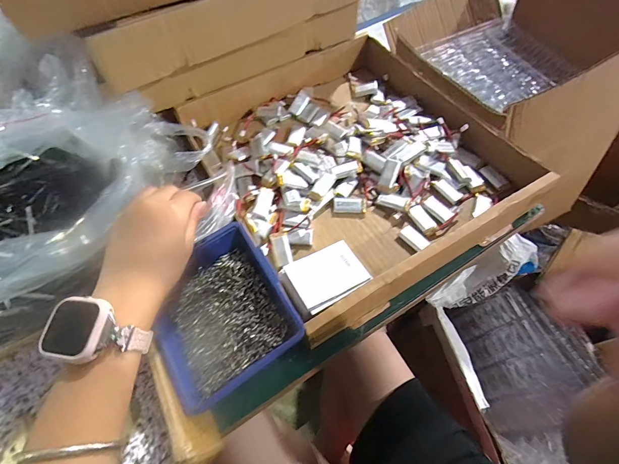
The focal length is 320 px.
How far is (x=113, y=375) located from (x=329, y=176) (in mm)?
317

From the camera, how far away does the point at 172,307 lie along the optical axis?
325 mm

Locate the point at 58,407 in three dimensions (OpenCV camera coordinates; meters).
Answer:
(-0.158, 0.111, 0.204)

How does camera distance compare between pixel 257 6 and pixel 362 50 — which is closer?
pixel 257 6

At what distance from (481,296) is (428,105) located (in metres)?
0.419

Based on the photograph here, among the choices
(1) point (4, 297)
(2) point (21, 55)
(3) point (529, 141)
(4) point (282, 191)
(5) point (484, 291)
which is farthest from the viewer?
(3) point (529, 141)

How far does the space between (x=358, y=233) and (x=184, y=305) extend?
8.50 inches

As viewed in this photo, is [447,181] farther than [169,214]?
Yes

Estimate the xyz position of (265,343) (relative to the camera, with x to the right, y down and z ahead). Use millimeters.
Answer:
(-43, 108, 312)

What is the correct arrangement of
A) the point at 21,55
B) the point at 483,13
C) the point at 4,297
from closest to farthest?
the point at 4,297 < the point at 21,55 < the point at 483,13

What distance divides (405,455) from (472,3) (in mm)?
963

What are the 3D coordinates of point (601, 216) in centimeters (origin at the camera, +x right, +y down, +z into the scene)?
(85.5, -4.7, 94.7)

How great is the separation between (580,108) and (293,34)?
2.126ft

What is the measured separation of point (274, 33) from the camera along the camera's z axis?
0.461 m

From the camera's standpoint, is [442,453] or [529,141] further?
[529,141]

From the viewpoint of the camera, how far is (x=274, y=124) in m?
0.509

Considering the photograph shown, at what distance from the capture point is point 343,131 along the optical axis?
46.5 cm

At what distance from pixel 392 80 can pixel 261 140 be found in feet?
0.856

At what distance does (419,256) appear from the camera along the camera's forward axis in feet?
1.071

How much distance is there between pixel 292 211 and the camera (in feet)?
1.355

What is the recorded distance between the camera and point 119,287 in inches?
9.40

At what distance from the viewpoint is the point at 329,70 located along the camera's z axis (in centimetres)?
55.8

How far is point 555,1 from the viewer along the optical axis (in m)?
0.667
